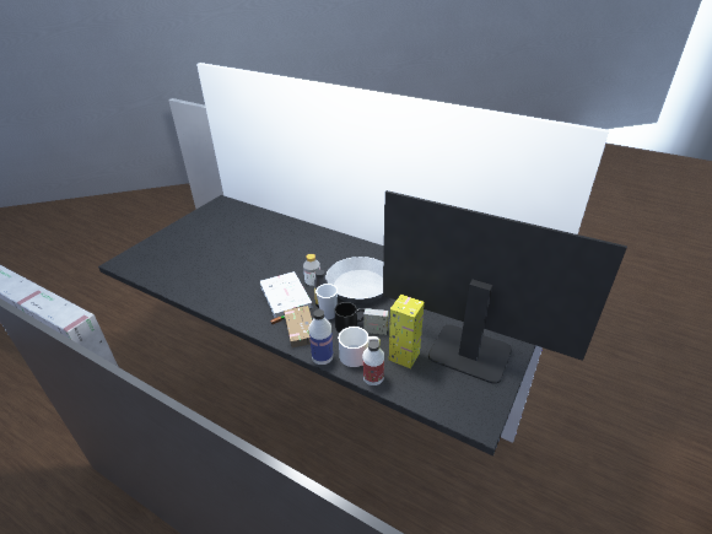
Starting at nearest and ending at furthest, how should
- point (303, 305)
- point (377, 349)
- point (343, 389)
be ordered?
point (377, 349) → point (303, 305) → point (343, 389)

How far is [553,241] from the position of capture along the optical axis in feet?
3.60

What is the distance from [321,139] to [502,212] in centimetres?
73.8

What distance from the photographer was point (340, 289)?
1.68 metres

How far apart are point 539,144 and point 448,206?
43.6 centimetres

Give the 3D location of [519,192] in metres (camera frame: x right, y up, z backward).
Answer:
(0.526, 0.240, -1.507)

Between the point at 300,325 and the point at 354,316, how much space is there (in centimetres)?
17.5

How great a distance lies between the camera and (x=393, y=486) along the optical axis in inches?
79.22

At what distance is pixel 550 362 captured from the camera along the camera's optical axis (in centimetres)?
254.0

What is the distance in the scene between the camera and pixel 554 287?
3.816 ft

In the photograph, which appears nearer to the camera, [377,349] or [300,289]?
[377,349]

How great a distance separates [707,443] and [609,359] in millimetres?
563

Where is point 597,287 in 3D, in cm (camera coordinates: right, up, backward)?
(57.0, -4.9, -110.8)

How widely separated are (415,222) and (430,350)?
0.41m

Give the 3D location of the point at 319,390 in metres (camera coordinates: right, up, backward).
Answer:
(-0.185, -0.633, -2.423)

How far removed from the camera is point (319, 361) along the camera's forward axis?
1.40 metres

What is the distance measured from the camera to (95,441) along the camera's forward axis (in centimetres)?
180.0

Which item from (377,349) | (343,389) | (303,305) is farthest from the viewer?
(343,389)

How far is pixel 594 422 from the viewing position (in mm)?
2237

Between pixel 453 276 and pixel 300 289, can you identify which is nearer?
pixel 453 276

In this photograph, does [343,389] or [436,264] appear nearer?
[436,264]

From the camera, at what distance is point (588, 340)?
119.8 centimetres

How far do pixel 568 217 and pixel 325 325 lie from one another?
0.83 metres
